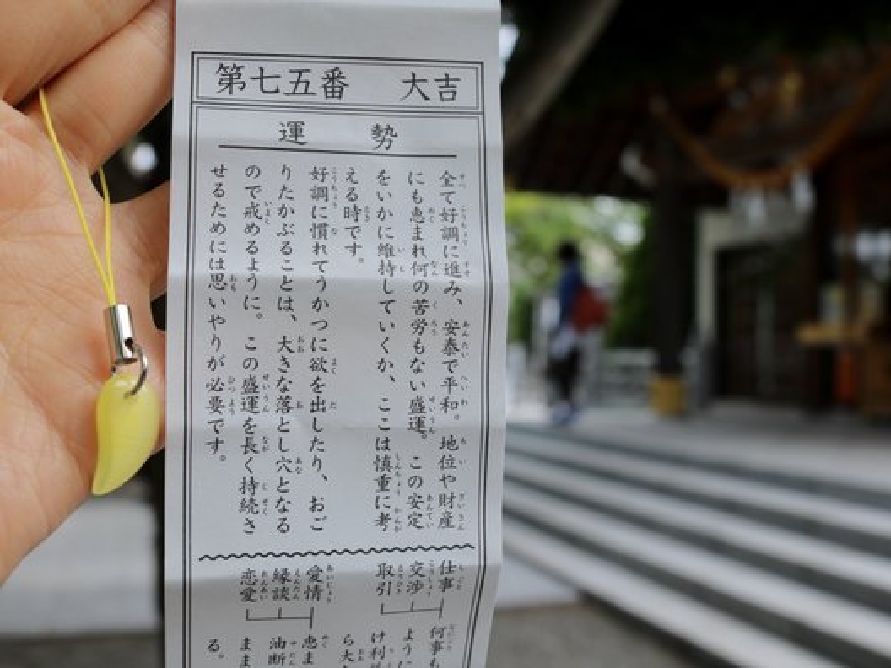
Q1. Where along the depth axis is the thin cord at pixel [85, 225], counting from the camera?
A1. 27.1 centimeters

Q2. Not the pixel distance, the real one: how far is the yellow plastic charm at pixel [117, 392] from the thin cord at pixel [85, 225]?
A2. 3.3 centimeters

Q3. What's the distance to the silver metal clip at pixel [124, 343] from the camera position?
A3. 26.8 centimeters

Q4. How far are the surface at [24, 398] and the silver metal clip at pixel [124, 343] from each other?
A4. 2.2 centimeters

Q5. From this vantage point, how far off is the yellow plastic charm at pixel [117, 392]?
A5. 26.7 centimeters

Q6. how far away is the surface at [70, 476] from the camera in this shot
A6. 27.1 centimeters

